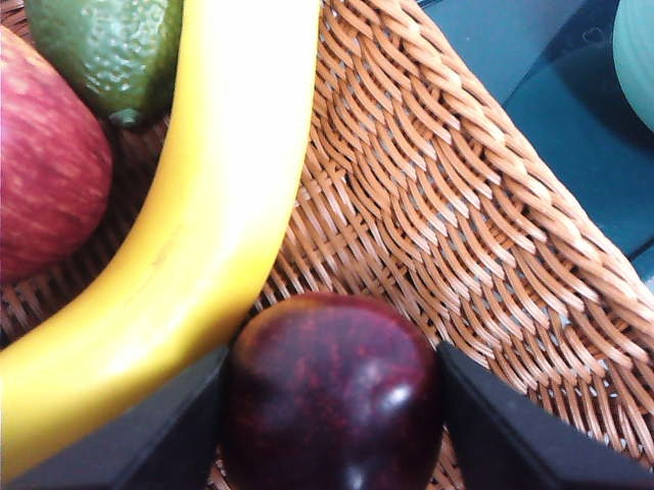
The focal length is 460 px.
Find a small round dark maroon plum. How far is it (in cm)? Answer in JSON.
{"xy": [332, 392], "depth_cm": 9.7}
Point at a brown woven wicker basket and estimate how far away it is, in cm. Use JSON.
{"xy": [480, 235], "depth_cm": 14.2}
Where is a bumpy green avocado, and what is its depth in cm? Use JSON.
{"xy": [107, 52], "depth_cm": 13.8}
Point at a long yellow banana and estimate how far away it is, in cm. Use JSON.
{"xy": [205, 226], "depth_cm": 12.0}
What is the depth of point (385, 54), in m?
0.148
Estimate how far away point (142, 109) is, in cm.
15.1
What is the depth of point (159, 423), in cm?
8.4
